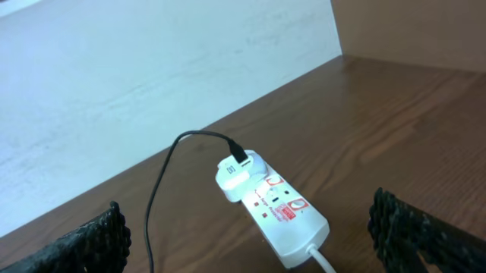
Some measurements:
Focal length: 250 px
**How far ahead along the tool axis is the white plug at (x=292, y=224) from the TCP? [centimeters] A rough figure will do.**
Around 13cm to go.

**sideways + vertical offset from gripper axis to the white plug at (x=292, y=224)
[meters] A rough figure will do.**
Shift 0.06m right and 0.13m down.

